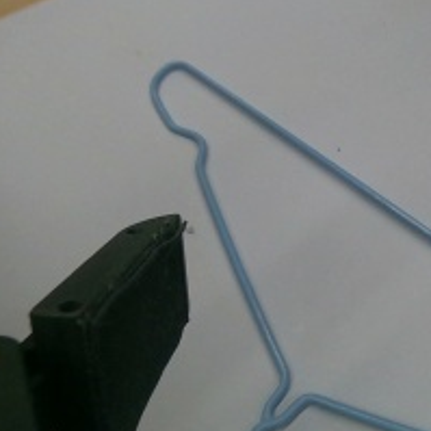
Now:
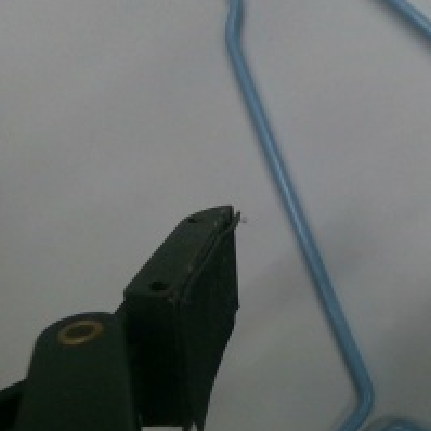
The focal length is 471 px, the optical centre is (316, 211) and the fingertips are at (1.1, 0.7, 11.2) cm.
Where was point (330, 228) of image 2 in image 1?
[269, 267]
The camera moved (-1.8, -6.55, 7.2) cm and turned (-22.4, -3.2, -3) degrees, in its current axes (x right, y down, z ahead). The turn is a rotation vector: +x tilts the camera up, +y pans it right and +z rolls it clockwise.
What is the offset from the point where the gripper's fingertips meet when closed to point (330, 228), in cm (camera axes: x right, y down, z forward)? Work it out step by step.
Same point in image 1: (269, 267)
Lens distortion: small
Without the rotation = (269, 267) rotated by (22.4, 3.2, 3) degrees = (297, 78)
Disparity in y = 78 - 228 = -150 px
Pixels from centre = 78 - 211 = -133 px
Depth = (focal length * move down - pixels from centre * move ahead) / disparity = (471 * (-6.55) - (-133) * 7.2) / (-150) = (-3085.05 - (-957.6)) / (-150) = -2127.45 / (-150) = 14.2 cm
Right of the camera = (x - centre x) * depth / focal length = (330 - 316) * 14.2 / 471 = 0.4 cm
Down from the camera = (y - centre y) * depth / focal length = (228 - 211) * 14.2 / 471 = 0.5 cm
Offset = (right, down, depth) - fingertips = (0.4, 0.5, 14.2) - (1.1, 0.7, 11.2) = (-0.7, -0.2, 3.0) cm
Between the fingers? no
